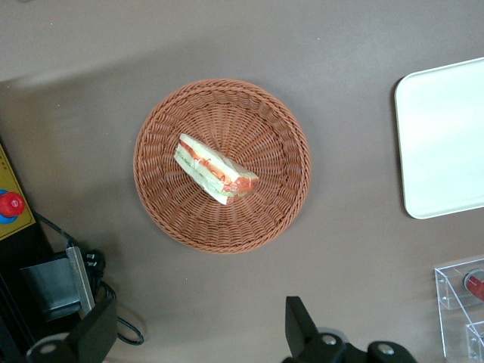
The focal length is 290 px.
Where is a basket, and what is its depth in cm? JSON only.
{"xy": [264, 218], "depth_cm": 53.3}
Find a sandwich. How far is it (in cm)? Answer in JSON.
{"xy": [214, 169], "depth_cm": 42.9}
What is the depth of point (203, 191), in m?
0.532
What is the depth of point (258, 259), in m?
0.581
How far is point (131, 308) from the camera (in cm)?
61.0
